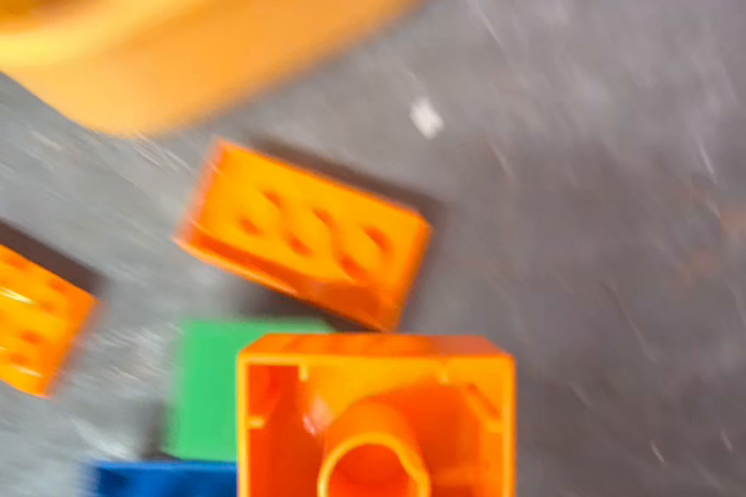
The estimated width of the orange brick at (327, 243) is 3.3 cm.
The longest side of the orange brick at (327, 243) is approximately 6.7 cm.
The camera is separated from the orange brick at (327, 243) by 17.6 cm.
